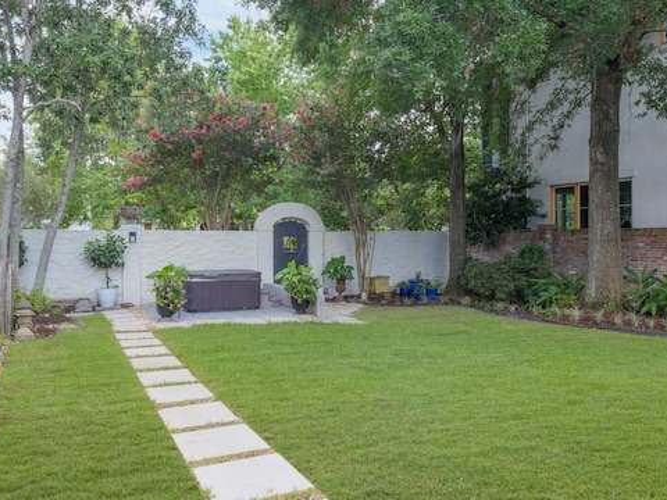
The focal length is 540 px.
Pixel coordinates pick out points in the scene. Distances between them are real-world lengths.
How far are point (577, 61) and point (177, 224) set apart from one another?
435 inches

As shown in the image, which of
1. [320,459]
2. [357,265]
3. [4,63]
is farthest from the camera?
[357,265]

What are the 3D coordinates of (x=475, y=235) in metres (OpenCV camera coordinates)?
(3.33, -0.34, 12.84)

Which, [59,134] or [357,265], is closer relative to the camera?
[59,134]

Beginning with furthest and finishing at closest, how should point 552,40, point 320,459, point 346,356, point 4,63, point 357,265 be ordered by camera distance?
point 357,265 > point 552,40 > point 4,63 > point 346,356 > point 320,459

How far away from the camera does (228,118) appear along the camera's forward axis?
12.8 m

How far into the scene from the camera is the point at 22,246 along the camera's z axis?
9.59 m

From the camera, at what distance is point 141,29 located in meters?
9.29

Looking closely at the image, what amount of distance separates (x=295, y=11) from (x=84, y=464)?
8.28m

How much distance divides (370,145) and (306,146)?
1.36 m

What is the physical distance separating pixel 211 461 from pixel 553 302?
8.15 m

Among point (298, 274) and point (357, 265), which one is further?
point (357, 265)

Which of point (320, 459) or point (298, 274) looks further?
point (298, 274)

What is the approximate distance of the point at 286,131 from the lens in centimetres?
1256

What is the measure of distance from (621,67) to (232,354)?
25.0 feet

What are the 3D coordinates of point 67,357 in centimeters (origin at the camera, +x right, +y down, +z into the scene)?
(-288, 117, 562)

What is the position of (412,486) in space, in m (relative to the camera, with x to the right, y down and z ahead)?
(0.40, 1.22, 2.79)

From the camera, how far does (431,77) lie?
6.49 m

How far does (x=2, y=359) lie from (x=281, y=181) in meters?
9.83

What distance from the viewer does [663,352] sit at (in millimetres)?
6500

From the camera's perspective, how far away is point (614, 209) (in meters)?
9.18

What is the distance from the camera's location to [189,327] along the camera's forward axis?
7876 mm

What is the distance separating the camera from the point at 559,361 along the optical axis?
5861 mm
